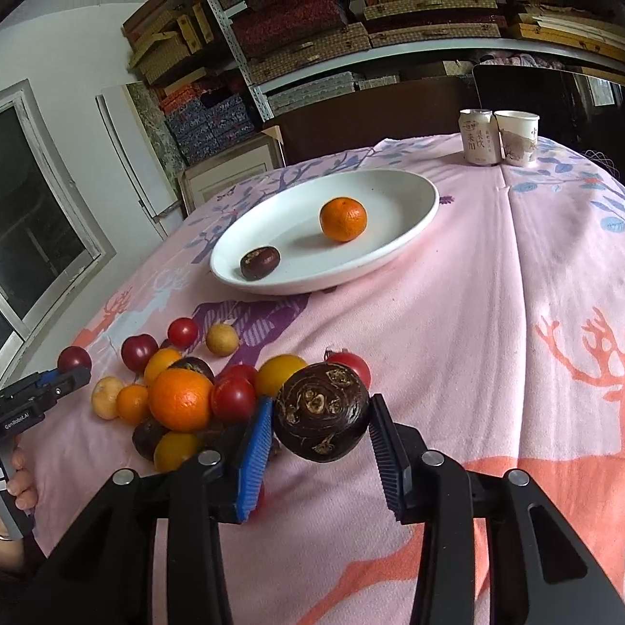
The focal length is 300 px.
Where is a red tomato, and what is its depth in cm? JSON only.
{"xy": [233, 395], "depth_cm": 15.2}
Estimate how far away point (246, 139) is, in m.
1.157
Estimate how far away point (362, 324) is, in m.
0.210
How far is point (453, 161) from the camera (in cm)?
39.8
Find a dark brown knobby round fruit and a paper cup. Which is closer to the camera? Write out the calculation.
Dark brown knobby round fruit: at (321, 406), depth: about 10.6 cm
Paper cup: at (518, 129), depth: about 28.0 cm
Depths: 10.6 < 28.0
Closer to the camera: dark brown knobby round fruit
